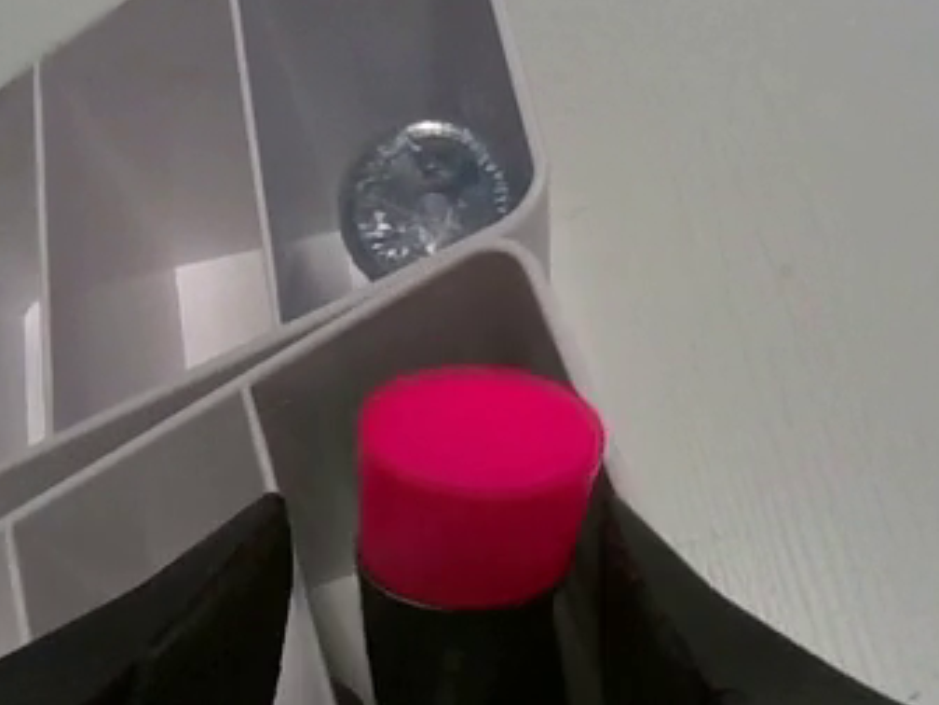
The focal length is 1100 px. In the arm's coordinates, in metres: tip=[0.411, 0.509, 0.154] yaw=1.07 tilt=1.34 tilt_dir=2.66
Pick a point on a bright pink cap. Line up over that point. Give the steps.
Bright pink cap: pixel (479, 474)
Spot straight below the gripper: (440, 524)
Offset right in the picture: about 0.007 m
Offset up in the picture: about -0.007 m, after correcting for the viewing angle (in raw pixels, the point is above the landing spot)
Picture right, in the arm's axes = (cos(yaw), sin(yaw)) = (cos(1.07), sin(1.07)) = (0.480, 0.877)
Picture up, in the arm's axes = (-sin(yaw), cos(yaw)) = (-0.877, 0.480)
Move = offset right * picture right + offset up * picture up = 0.007 * (0.480, 0.877) + (-0.007) * (-0.877, 0.480) = (0.009, 0.003) m
Target = tip + move = (0.411, 0.509) + (0.009, 0.003) = (0.420, 0.512) m
Distance to move = sqrt(0.009^2 + 0.003^2) = 0.009 m
Lined up to begin with (within 0.02 m)? 0.009 < 0.02, so yes
